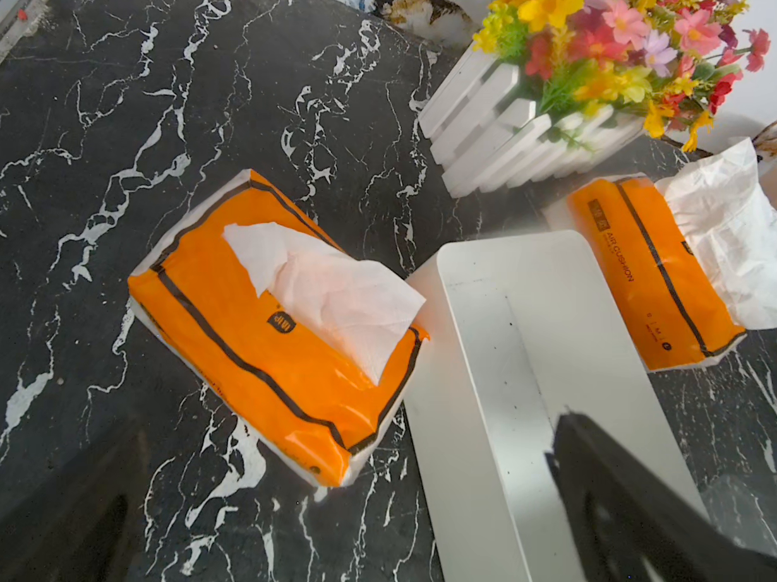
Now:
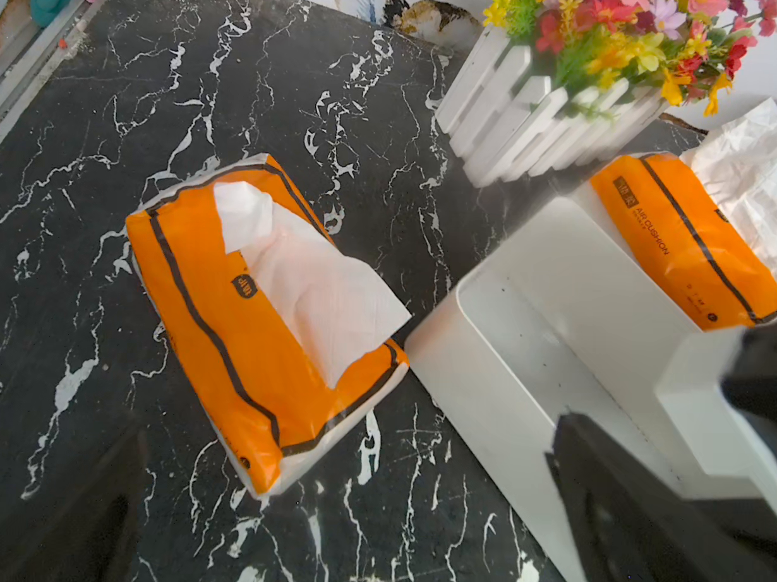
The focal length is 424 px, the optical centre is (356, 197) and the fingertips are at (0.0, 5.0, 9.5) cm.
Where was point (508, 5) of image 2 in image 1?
[499, 31]
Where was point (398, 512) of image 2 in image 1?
[351, 529]
